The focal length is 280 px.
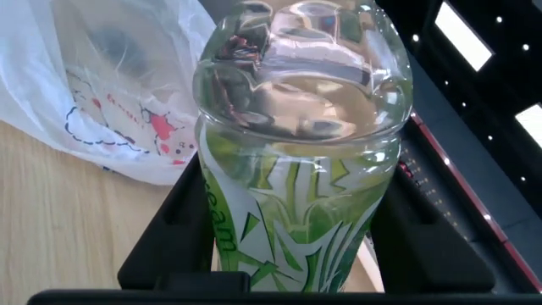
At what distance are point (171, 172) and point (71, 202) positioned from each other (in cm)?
10.1

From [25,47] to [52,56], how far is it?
27mm

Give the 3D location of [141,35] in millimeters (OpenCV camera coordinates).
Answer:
(-187, -172, 412)

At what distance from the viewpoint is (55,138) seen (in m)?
0.241

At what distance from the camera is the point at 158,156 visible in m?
0.294

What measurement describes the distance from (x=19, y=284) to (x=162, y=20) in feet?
1.130

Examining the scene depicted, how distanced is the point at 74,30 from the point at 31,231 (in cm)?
27.0

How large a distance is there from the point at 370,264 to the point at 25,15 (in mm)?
505

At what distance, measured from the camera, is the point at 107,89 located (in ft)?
1.198

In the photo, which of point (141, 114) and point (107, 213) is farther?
point (141, 114)

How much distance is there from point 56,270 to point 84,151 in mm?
102

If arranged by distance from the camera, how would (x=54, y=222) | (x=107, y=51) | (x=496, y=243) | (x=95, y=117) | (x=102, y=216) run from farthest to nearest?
(x=496, y=243)
(x=107, y=51)
(x=95, y=117)
(x=102, y=216)
(x=54, y=222)

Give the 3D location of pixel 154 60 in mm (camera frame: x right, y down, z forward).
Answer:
(-181, -145, 444)

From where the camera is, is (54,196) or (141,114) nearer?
(54,196)

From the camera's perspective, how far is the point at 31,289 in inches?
7.28

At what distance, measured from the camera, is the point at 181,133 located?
44.3cm

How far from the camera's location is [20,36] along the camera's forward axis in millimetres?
246

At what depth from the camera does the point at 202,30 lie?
402 mm

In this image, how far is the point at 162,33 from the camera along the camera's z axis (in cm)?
40.8

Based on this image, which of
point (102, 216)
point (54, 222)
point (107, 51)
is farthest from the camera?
point (107, 51)

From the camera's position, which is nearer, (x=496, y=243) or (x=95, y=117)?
(x=95, y=117)

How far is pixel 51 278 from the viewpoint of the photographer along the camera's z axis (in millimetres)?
198

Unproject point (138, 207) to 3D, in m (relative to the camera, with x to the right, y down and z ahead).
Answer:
(-0.142, 0.061, 0.305)
